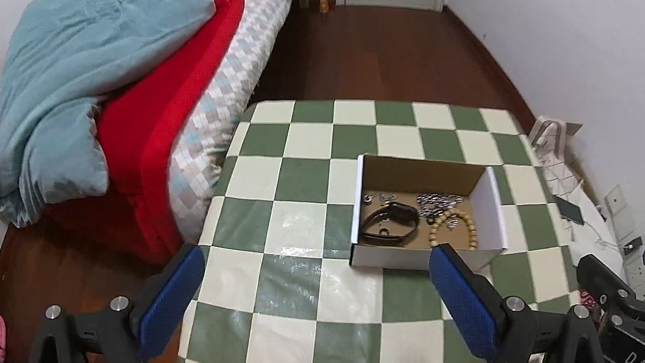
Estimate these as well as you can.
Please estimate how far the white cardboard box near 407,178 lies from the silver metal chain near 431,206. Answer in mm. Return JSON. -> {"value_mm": 57}
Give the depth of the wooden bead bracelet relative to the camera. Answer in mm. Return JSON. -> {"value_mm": 336}
